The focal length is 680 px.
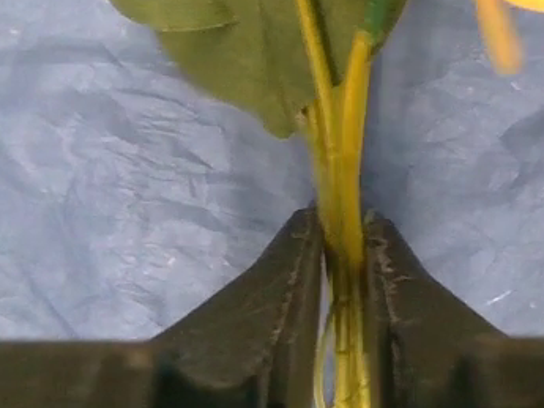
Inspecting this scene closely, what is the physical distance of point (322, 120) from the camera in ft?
0.412

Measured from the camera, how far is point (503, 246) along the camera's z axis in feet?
0.468

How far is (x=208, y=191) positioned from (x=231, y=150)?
0.42 inches

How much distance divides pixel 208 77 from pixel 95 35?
0.092 feet

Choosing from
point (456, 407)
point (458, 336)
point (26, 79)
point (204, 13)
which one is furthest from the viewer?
point (26, 79)

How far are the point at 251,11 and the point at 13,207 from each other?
7.3cm

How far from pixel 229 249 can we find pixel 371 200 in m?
0.033

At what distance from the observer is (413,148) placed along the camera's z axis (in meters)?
0.139

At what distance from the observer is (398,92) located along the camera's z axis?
0.445ft

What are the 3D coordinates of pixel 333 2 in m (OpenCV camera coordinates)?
(0.011, -0.035, 0.117)

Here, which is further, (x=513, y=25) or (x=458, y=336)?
(x=513, y=25)

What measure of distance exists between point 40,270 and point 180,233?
3.4 cm

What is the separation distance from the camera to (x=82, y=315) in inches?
6.47

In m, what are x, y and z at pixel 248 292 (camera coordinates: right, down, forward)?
(-0.003, 0.012, 0.100)

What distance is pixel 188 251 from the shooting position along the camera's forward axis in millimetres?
154

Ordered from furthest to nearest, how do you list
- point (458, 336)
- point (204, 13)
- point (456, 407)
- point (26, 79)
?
1. point (26, 79)
2. point (204, 13)
3. point (458, 336)
4. point (456, 407)

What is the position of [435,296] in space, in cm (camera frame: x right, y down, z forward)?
(2.3, 1.3, 9.6)

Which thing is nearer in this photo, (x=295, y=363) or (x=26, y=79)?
(x=295, y=363)

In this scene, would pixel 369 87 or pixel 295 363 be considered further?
pixel 369 87

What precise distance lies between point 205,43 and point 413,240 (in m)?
0.060

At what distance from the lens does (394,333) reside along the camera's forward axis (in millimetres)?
82

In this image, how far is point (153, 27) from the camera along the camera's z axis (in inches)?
4.98

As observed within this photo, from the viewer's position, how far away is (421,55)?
0.434 feet
